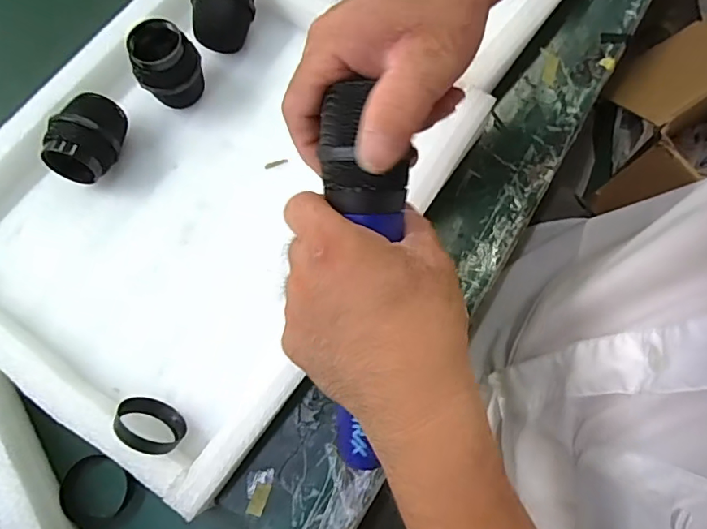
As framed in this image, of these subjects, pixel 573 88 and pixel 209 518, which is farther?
pixel 573 88

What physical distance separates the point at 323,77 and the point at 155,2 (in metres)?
0.265

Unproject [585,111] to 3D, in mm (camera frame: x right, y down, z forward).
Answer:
(192, -127, 417)

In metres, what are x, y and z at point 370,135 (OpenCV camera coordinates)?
(0.007, -0.057, 0.220)

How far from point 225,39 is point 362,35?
0.746 feet

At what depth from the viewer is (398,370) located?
0.210 m

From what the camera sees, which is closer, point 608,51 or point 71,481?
point 71,481

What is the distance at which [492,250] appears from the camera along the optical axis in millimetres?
387

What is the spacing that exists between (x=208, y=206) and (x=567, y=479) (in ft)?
1.039

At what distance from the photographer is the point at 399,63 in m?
0.223

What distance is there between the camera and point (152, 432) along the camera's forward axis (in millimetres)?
328

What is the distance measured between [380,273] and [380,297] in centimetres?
1.1

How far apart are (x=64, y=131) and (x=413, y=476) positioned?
32.2 cm

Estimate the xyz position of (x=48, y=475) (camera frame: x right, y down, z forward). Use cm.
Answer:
(-20.2, 14.0, 33.4)

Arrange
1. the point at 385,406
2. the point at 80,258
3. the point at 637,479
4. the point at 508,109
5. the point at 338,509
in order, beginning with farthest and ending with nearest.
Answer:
the point at 508,109 → the point at 80,258 → the point at 338,509 → the point at 637,479 → the point at 385,406

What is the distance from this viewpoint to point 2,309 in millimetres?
360

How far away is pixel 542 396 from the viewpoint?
0.336 metres

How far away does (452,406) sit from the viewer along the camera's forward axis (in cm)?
20.4

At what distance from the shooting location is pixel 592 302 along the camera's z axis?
0.988 ft

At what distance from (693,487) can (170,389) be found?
0.297m

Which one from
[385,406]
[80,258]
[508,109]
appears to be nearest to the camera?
[385,406]

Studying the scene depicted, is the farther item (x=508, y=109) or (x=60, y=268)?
(x=508, y=109)

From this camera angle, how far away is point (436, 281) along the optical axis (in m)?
0.226
